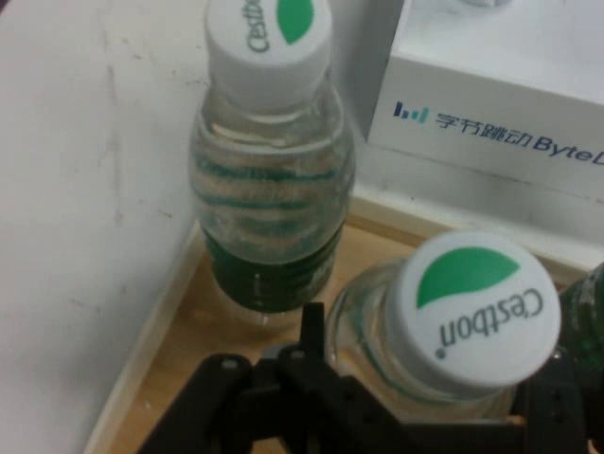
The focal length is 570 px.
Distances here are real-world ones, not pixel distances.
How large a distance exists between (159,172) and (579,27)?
294mm

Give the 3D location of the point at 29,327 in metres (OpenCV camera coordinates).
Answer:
(-0.142, 0.052, 0.301)

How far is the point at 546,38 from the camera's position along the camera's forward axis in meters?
0.385

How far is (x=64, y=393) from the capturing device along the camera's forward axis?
28.9cm

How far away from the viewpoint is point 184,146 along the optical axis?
1.138 ft

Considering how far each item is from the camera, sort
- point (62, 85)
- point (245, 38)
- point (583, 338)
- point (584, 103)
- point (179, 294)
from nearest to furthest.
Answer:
point (245, 38), point (583, 338), point (584, 103), point (179, 294), point (62, 85)

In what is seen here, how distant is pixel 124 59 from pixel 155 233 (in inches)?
4.92

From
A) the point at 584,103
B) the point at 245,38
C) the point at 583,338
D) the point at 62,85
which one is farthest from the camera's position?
the point at 62,85

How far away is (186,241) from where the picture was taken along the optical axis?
0.318m

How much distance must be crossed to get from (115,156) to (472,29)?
24.6 cm

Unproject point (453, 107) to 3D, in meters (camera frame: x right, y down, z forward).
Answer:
(0.079, -0.063, 0.301)

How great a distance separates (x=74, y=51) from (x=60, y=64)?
0.013 metres

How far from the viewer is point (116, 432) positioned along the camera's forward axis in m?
0.280

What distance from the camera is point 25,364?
29.4 centimetres

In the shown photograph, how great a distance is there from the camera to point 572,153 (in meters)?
0.308

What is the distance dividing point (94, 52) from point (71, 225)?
0.121 metres

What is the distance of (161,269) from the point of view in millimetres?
315

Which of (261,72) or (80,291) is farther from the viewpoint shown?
(80,291)

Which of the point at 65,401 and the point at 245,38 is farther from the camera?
the point at 65,401

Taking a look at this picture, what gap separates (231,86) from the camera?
149 mm

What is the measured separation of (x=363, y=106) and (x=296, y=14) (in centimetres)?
22.2

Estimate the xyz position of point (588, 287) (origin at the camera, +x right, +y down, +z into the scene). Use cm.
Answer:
(12.1, 2.6, 24.5)

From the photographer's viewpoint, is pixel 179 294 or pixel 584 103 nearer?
pixel 584 103
